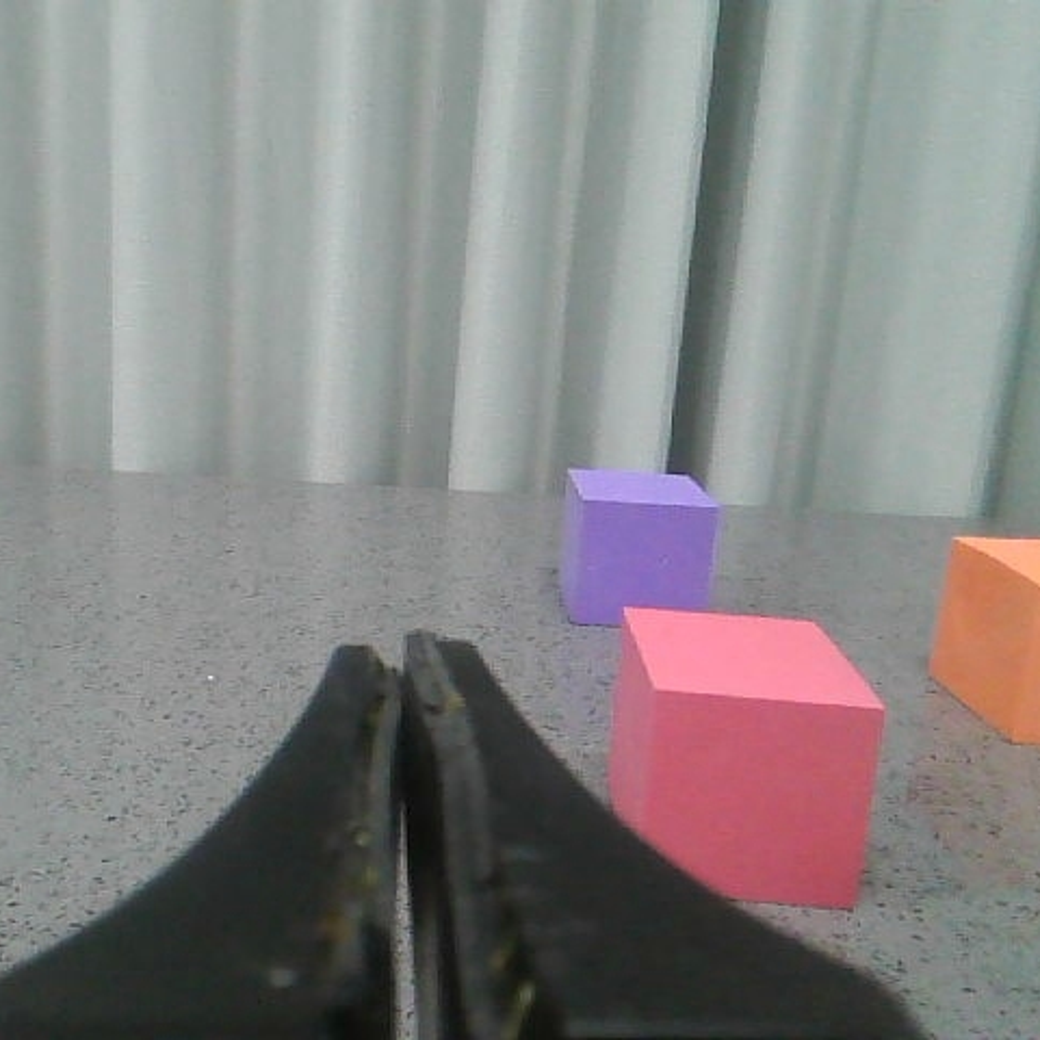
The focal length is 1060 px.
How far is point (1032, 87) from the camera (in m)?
0.65
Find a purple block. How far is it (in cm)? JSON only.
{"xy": [640, 531], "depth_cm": 47.8}
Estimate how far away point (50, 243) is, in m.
0.72
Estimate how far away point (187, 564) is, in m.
0.55
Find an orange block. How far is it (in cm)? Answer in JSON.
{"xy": [1010, 651], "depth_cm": 39.9}
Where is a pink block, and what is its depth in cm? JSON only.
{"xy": [746, 720], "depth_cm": 28.4}
